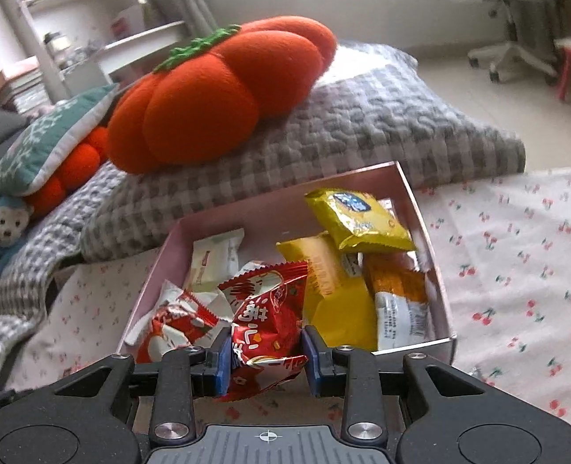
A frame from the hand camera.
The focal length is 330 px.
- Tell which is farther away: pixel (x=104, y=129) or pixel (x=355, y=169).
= pixel (x=104, y=129)
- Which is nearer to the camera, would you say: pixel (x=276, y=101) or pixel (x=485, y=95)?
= pixel (x=276, y=101)
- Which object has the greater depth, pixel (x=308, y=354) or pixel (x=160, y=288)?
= pixel (x=160, y=288)
